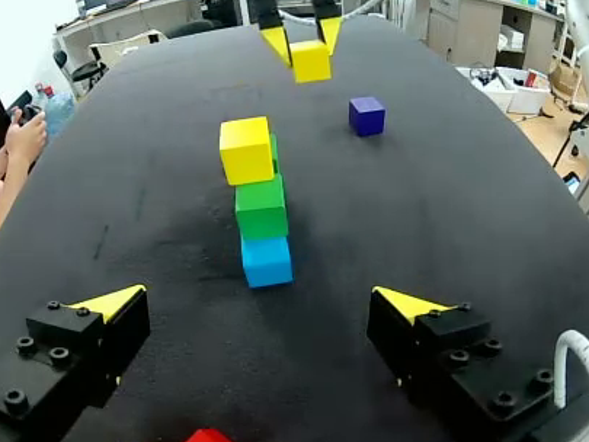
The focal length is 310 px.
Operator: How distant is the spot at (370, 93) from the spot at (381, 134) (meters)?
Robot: Roughly 0.096 m in a straight line.
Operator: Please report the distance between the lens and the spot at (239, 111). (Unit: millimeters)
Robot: It's 366 mm away.
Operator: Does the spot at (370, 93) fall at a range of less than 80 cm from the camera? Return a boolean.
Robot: True
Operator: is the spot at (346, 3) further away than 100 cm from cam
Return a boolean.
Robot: True
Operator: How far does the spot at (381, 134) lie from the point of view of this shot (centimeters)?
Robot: It's 31.9 cm away.
